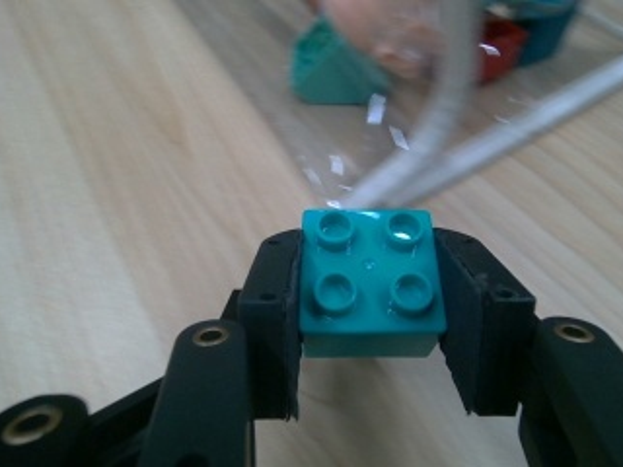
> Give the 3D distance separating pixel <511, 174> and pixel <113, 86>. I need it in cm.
Best guess: 18.0 cm.
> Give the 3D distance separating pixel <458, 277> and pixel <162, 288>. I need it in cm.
Best guess: 10.1 cm.
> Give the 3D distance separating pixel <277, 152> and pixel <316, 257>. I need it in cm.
Best guess: 9.0 cm.
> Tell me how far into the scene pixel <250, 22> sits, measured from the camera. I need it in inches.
Close to 8.9 in.
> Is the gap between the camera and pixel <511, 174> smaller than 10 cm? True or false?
false
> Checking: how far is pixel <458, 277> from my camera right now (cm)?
I'd say 8.1 cm.
